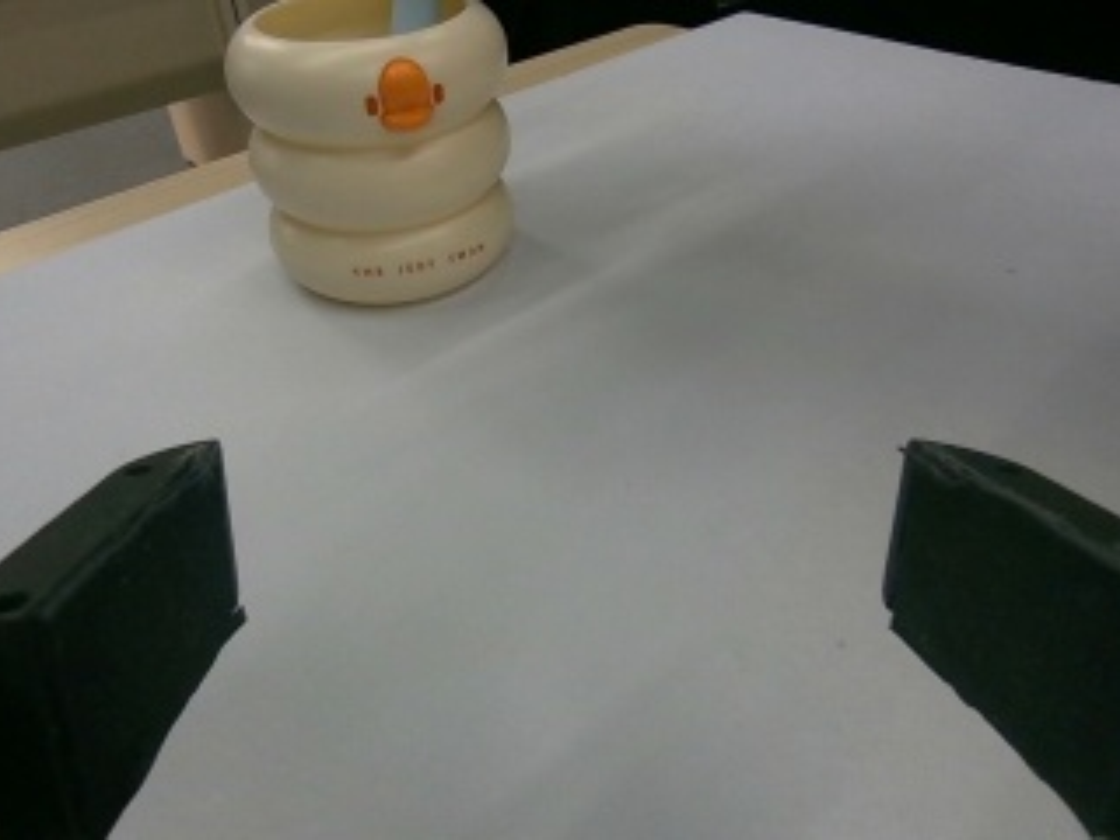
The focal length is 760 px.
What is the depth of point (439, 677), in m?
0.190
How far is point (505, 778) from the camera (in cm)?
17.1
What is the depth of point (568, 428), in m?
0.254
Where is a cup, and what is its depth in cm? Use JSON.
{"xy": [379, 145], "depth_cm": 26.1}
